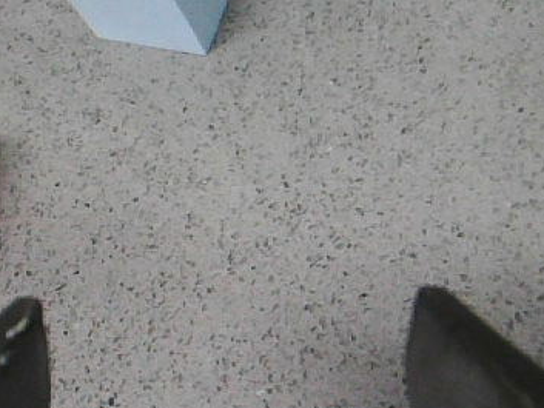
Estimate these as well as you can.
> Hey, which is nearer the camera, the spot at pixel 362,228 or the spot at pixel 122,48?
The spot at pixel 362,228, by the look of it.
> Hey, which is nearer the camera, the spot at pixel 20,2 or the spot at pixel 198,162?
The spot at pixel 198,162, by the look of it.
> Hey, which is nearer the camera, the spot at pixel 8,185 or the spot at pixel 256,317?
The spot at pixel 256,317, by the look of it.
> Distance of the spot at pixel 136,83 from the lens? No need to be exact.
Somewhere near 0.34m.
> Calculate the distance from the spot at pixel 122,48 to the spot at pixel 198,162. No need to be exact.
I get 0.08m.
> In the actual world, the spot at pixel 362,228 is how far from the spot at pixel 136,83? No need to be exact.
~0.13m
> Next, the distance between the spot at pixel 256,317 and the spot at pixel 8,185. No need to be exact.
Close to 0.13m.
